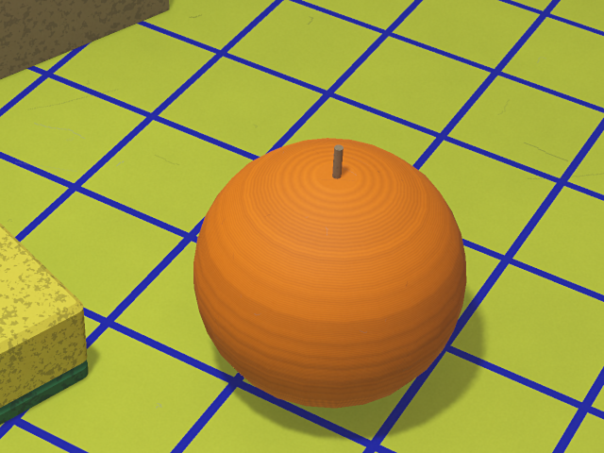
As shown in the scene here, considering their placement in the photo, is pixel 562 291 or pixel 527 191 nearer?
pixel 562 291

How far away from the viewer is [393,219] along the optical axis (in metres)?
0.421

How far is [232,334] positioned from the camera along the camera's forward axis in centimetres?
42.9

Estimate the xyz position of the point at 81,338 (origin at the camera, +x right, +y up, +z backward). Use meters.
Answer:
(-0.065, -0.033, -0.454)

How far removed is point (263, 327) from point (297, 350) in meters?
0.011

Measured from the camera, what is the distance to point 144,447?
1.467 feet

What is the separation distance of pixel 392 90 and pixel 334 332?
0.186 m

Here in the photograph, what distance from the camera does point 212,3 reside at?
620mm

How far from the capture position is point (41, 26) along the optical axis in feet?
1.883

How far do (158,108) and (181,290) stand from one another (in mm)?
97

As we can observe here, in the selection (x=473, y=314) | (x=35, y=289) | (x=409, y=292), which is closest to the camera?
(x=409, y=292)

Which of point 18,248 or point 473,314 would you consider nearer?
point 18,248

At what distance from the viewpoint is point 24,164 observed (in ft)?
1.772

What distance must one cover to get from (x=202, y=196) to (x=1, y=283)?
3.94 inches

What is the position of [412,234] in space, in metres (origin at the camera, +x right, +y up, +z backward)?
(0.030, -0.002, -0.422)

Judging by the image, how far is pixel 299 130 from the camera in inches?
22.07

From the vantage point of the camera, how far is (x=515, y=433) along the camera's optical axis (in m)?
0.457

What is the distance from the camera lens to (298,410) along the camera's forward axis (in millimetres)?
460

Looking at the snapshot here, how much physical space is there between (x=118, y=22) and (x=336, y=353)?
22.8 cm

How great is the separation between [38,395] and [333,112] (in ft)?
0.565

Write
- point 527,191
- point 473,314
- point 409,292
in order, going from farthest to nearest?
point 527,191 → point 473,314 → point 409,292

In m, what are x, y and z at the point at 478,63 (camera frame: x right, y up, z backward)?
(0.068, 0.063, -0.596)
